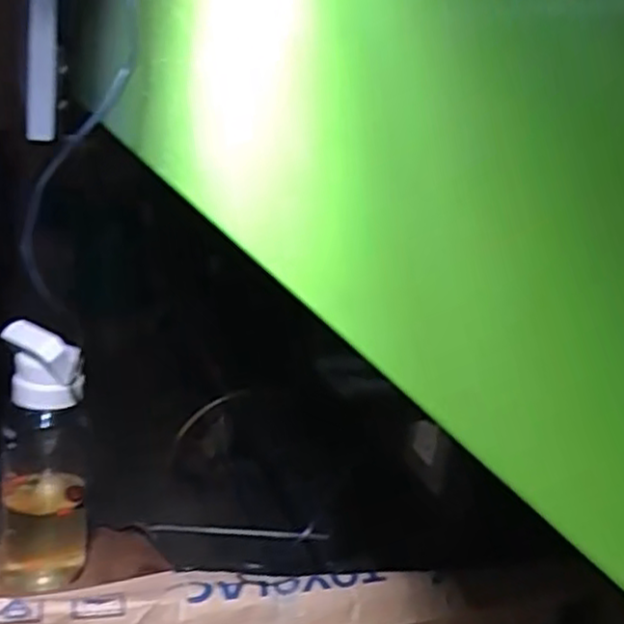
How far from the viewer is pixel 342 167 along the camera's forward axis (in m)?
0.640

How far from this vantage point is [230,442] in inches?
55.31

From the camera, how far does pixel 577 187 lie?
69.3 centimetres

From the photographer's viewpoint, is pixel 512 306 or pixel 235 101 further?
pixel 512 306

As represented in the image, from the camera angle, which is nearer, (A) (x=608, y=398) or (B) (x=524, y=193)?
(B) (x=524, y=193)

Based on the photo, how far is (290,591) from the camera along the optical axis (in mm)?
629

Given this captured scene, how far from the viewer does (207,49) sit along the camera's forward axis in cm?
44.6

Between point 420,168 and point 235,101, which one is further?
point 420,168

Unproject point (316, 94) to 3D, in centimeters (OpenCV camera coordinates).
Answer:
(0.3, -15.9, 53.2)

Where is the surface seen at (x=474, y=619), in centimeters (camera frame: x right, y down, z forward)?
(14.8, 28.1, 66.5)

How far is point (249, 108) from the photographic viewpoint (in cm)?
55.4

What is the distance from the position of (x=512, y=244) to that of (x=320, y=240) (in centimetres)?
19.7

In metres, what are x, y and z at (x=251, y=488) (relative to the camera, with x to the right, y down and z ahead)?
(-0.107, 0.312, 1.281)

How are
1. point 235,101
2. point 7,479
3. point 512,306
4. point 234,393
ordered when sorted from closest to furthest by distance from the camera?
1. point 235,101
2. point 7,479
3. point 512,306
4. point 234,393

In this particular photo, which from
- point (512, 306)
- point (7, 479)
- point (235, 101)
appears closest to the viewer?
point (235, 101)

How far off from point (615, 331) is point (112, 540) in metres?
0.611

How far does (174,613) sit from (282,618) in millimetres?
92

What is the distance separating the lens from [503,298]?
2.703ft

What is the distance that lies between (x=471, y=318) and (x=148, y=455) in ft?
2.746

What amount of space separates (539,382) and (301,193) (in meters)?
0.401

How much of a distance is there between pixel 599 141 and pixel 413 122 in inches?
7.44

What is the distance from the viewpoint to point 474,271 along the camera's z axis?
0.784 metres

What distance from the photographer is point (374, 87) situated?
53.0cm
